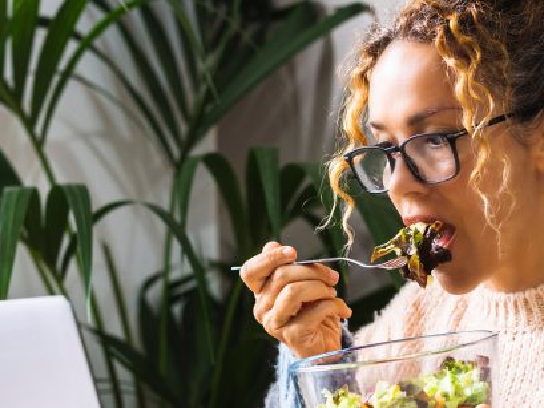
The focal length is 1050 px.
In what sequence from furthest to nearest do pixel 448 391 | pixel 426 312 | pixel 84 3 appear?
pixel 84 3, pixel 426 312, pixel 448 391

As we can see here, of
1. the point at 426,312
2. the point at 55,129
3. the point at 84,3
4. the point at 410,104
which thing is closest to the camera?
the point at 410,104

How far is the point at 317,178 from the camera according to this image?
198 centimetres

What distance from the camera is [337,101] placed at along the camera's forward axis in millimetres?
2495

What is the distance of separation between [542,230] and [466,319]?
21 cm

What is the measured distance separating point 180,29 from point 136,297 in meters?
0.66

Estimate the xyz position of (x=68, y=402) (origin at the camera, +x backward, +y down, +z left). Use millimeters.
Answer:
(-1090, 202, 207)

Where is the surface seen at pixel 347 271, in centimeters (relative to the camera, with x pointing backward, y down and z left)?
(-244, 16, -18)

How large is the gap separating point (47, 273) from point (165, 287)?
372 mm

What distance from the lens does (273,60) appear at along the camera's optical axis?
7.50 ft

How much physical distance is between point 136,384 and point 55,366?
1275 millimetres

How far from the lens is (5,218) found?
5.73 feet

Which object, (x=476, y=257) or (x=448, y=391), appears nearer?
(x=448, y=391)

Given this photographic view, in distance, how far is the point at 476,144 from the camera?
1131 mm

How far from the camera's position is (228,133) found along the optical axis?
2.79 metres

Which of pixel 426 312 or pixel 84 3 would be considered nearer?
pixel 426 312

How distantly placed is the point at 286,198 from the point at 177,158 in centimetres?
51

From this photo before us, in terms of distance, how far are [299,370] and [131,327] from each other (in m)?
1.78

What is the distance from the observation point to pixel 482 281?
1207 mm

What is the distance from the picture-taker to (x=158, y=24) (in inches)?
99.4

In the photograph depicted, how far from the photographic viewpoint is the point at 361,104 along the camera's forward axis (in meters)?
1.36

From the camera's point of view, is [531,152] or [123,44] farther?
[123,44]

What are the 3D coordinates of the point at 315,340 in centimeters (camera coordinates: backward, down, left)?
(-130, 17, -5)
